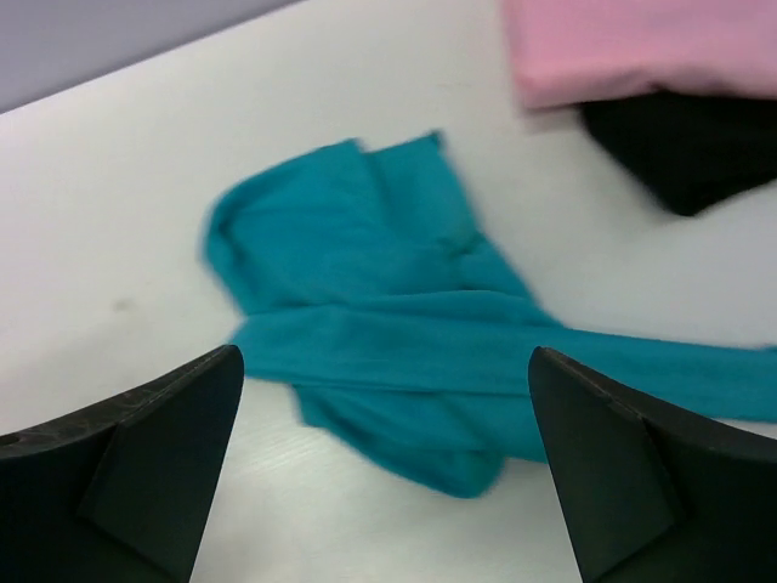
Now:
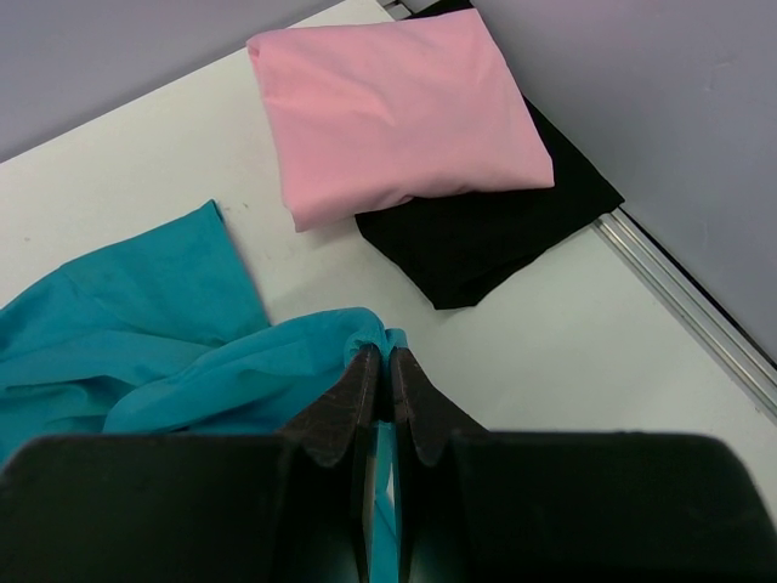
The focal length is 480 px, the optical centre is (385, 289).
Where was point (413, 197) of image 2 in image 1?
[656, 87]
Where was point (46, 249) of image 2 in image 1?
[277, 106]
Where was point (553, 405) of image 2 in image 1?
[776, 334]
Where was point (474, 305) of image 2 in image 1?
[691, 216]
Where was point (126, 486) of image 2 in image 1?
on the gripper
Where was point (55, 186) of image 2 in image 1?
[290, 53]
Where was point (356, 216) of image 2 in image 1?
[580, 108]
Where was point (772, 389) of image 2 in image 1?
out of view
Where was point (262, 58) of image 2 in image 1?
out of view
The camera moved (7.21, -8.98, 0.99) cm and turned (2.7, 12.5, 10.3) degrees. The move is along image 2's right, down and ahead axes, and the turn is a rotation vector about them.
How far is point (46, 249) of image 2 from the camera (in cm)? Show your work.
Match in image 1: (277, 106)
Lens distortion: small
Without the rotation = (277, 106) rotated by (-2.7, -12.5, -10.3) degrees = (130, 151)
Shift in y = 151 - 249 = -98 px
Pixels from centre = 151 - 289 = -138 px
Depth = (focal length * move down - pixels from centre * move ahead) / shift = (480 * (-8.98) - (-138) * 0.99) / (-98) = (-4310.4 - (-136.62)) / (-98) = -4173.78 / (-98) = 42.6 cm
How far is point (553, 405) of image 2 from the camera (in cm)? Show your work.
Match in image 1: (776, 334)
Lens distortion: small
Without the rotation = (776, 334) rotated by (-2.7, -12.5, -10.3) degrees = (630, 296)
Shift in y = 296 - 405 = -109 px
Pixels from centre = 296 - 289 = 7 px
Depth = (focal length * move down - pixels from centre * move ahead) / shift = (480 * (-8.98) - 7 * 0.99) / (-109) = (-4310.4 - 6.93) / (-109) = -4317.33 / (-109) = 39.6 cm
